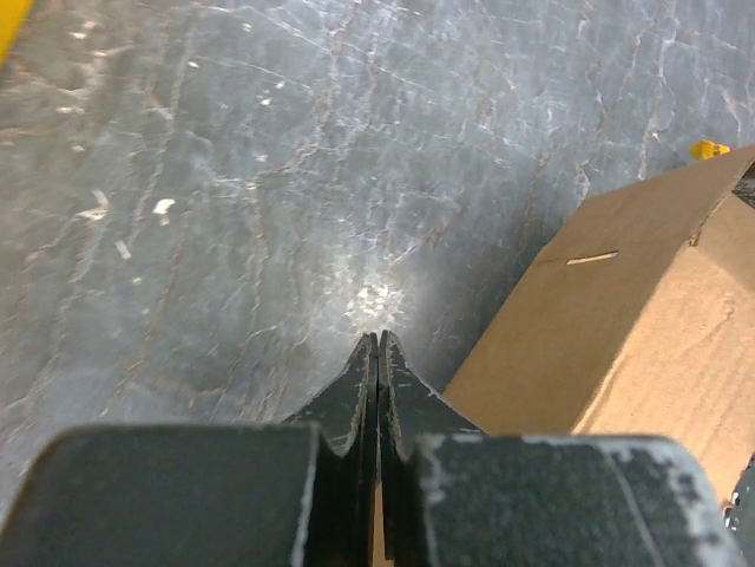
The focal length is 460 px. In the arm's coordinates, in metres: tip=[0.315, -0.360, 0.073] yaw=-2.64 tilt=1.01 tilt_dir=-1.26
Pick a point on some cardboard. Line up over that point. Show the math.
Cardboard: pixel (622, 333)
Going straight down, the gripper lands at: (339, 343)
Offset right in the picture: about 0.067 m
Offset up in the picture: about 0.002 m
Picture right, in the arm's axes = (cos(yaw), sin(yaw)) = (cos(-2.64), sin(-2.64)) = (-0.877, -0.481)
Picture up, in the arm's axes = (-sin(yaw), cos(yaw)) = (0.481, -0.877)
Move = offset right * picture right + offset up * picture up = 0.067 * (-0.877, -0.481) + 0.002 * (0.481, -0.877) = (-0.058, -0.034) m
Goal = tip + move = (0.315, -0.360) + (-0.058, -0.034) = (0.257, -0.394) m
Length of the move = sqrt((-0.058)^2 + (-0.034)^2) = 0.067 m
Lined up already (within 0.02 m)? 0.067 >= 0.02, so no
